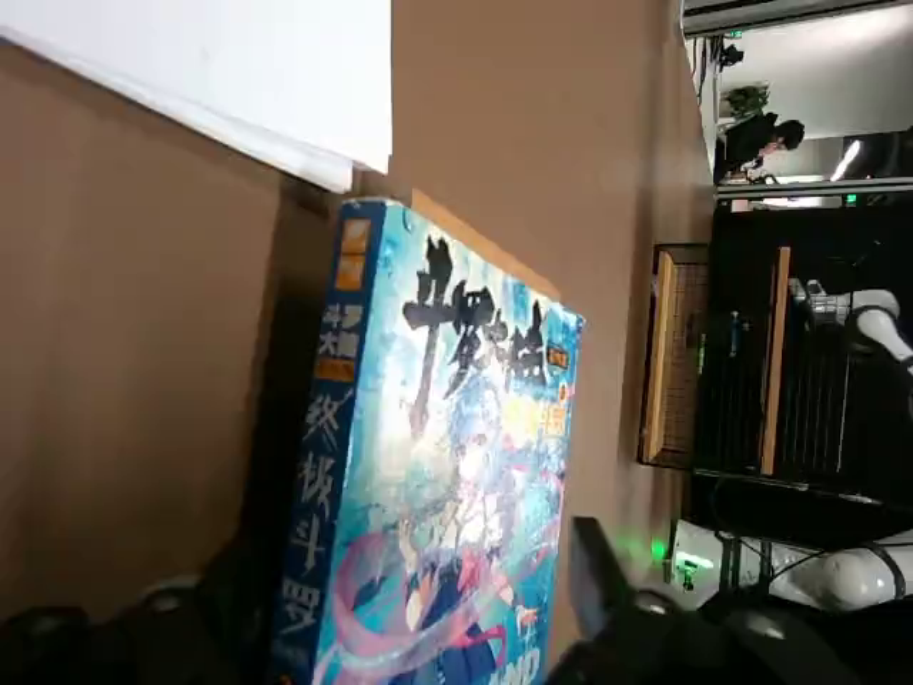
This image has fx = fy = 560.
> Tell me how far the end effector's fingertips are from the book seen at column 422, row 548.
0.005 metres
